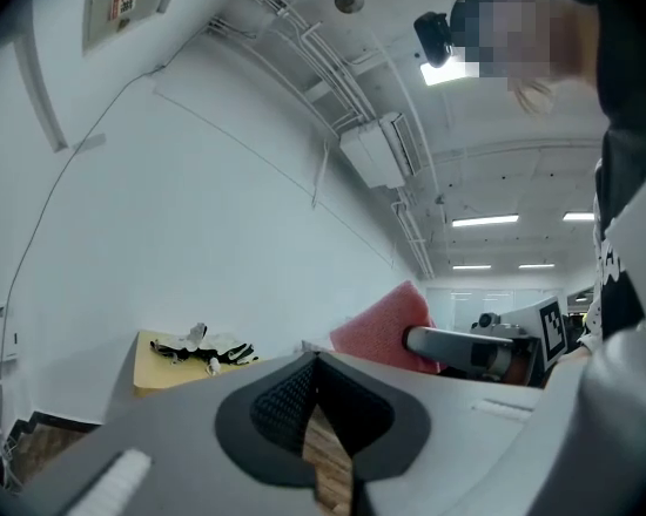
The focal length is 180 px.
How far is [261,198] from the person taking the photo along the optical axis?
4.192 ft

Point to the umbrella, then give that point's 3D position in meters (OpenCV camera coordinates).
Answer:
(204,347), at (-0.488, 0.373, 0.596)

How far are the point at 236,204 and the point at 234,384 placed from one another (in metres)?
1.270

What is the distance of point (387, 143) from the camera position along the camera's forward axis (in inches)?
66.55

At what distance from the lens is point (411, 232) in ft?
10.423

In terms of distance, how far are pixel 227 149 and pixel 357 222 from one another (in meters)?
1.793

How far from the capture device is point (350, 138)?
5.837 feet

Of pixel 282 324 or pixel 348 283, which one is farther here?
pixel 348 283

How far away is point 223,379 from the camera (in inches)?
2.52

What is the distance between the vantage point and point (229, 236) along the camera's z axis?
1071mm

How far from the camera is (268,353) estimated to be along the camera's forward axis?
1.216 m

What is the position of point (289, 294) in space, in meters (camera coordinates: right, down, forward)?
(-0.277, 0.307, 1.427)

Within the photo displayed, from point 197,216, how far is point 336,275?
144.3 cm

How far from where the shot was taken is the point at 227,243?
41.63 inches

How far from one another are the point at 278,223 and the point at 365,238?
5.054 feet

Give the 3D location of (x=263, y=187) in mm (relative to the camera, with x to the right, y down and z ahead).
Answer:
(-460, -562, 1295)

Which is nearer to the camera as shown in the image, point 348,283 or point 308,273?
point 308,273

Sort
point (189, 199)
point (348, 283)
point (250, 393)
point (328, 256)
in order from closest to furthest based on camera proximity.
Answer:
1. point (250, 393)
2. point (189, 199)
3. point (328, 256)
4. point (348, 283)
